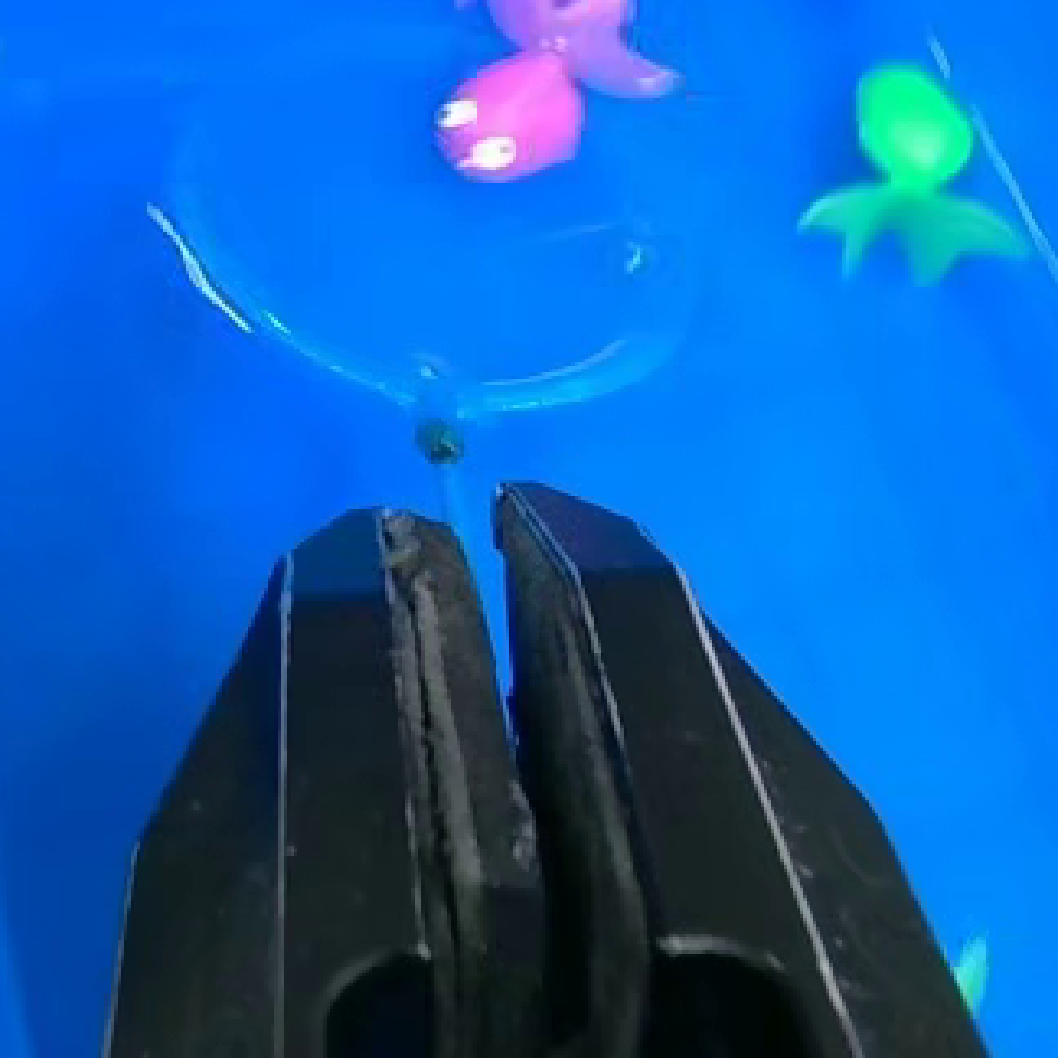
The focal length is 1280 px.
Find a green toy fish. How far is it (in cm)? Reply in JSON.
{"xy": [912, 125], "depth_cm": 18.8}
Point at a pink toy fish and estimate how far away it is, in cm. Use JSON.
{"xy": [556, 1], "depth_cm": 18.8}
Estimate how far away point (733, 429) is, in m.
0.175
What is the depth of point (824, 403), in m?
0.180
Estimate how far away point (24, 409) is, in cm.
15.5
